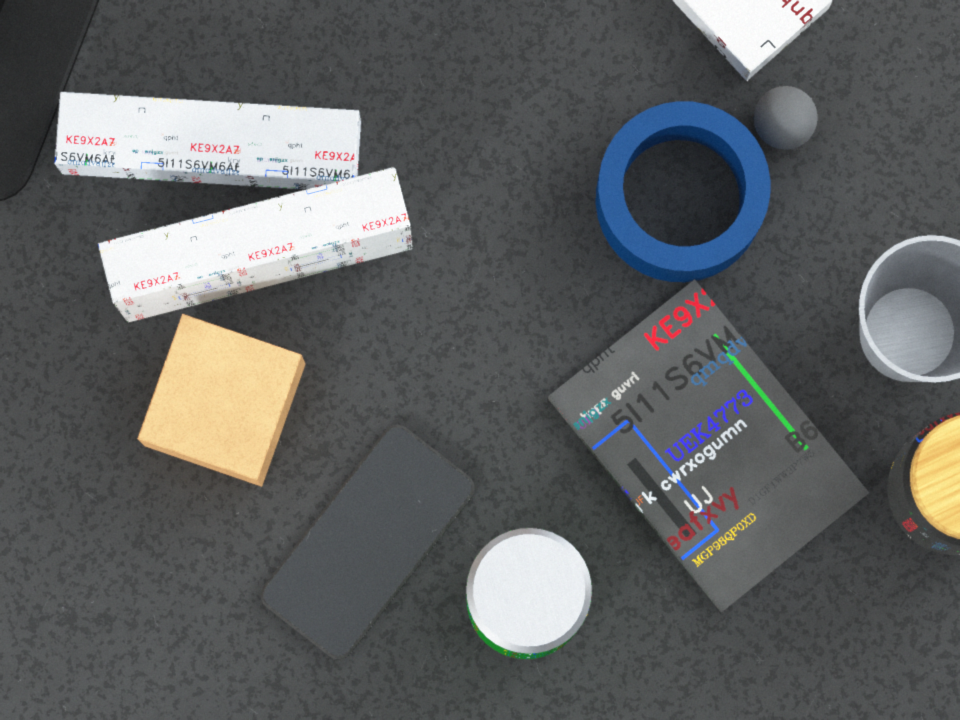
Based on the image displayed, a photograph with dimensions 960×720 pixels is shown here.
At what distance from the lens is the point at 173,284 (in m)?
1.983

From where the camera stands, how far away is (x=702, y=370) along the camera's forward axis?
205.5cm

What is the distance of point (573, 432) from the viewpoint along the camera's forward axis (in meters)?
2.063

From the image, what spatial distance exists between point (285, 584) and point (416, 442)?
120mm

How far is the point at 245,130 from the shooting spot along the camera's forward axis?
6.716 ft

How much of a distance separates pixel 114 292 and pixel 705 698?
44.3 cm

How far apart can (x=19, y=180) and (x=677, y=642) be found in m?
0.504

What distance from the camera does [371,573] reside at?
6.705 feet

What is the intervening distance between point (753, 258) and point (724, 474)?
14.0 cm

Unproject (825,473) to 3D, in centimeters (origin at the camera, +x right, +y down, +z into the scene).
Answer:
(21.5, 7.1, 204.8)

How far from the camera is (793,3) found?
206.8 cm

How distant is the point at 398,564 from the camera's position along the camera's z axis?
2.045 meters

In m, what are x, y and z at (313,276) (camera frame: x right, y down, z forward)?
(-0.105, -0.053, 2.075)

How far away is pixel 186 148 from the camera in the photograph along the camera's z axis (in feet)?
6.711
